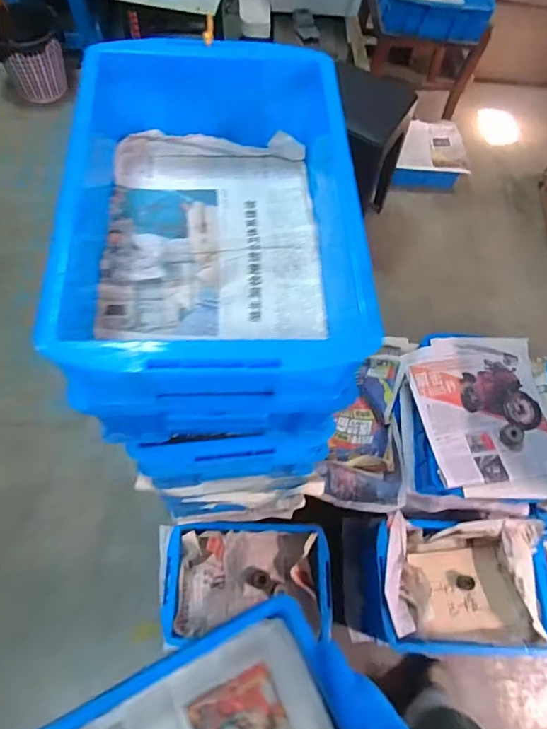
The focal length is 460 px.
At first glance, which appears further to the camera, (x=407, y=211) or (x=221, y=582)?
(x=407, y=211)

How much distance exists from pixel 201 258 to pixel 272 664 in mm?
448

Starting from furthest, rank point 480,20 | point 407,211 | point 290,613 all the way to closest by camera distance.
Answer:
point 407,211, point 480,20, point 290,613

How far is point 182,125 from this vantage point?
50.4 cm

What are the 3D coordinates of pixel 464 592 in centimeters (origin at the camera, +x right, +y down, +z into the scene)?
(40.6, 48.6, 100.3)

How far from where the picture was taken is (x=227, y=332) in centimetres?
43.1

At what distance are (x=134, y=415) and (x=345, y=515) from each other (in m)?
0.83

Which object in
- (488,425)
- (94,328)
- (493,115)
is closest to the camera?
(94,328)

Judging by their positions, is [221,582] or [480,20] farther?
[480,20]

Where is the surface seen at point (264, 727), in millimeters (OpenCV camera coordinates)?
(-10, 379, 485)

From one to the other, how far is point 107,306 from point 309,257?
203 mm

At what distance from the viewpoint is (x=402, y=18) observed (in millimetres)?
1481

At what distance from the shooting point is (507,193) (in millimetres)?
1764

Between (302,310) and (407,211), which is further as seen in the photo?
(407,211)

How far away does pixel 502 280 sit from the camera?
1.70 m

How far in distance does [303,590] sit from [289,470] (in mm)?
486

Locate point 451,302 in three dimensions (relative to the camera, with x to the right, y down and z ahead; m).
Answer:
(0.666, -0.232, 1.744)

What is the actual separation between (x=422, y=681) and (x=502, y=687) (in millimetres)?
220

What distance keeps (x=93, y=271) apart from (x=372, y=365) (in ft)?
2.80

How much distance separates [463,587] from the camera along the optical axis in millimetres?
1001

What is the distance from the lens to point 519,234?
175.3 centimetres

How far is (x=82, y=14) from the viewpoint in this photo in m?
1.74

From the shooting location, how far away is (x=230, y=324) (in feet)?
1.43
